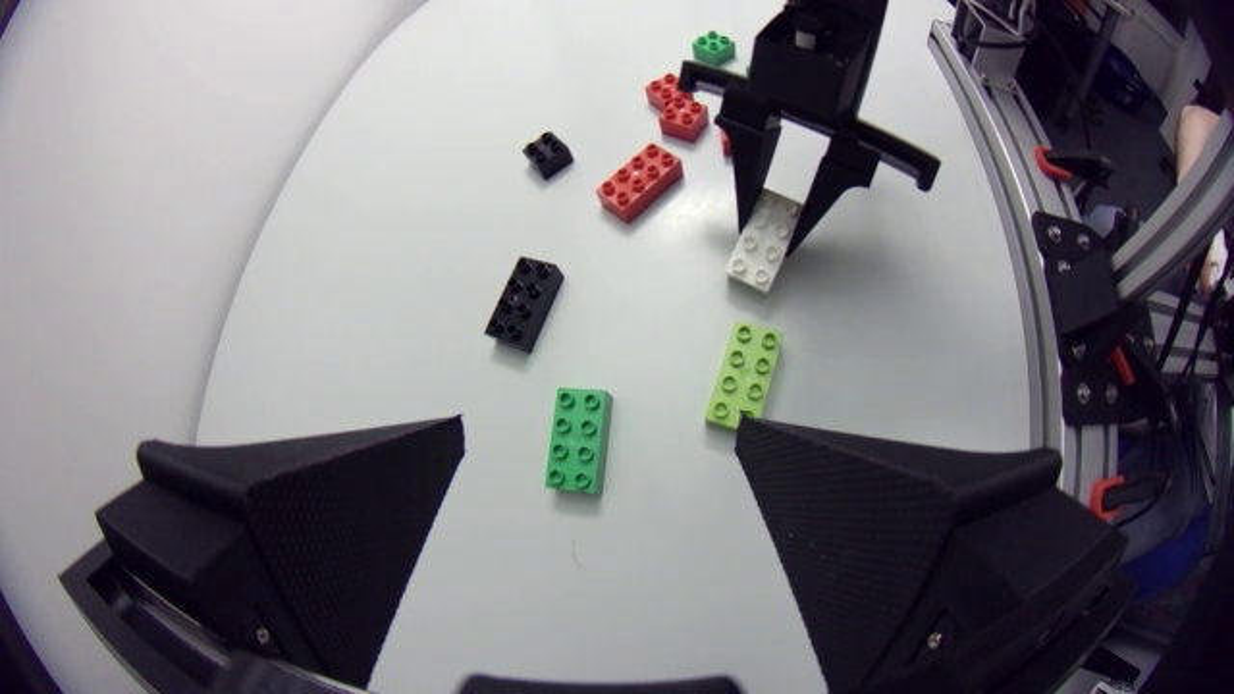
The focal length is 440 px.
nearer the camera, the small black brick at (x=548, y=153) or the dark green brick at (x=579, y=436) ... the dark green brick
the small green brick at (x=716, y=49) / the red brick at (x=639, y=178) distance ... 18.3 cm
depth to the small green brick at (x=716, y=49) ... 35.7 cm
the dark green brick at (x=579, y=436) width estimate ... 3.4 cm
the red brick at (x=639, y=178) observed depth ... 31.1 cm
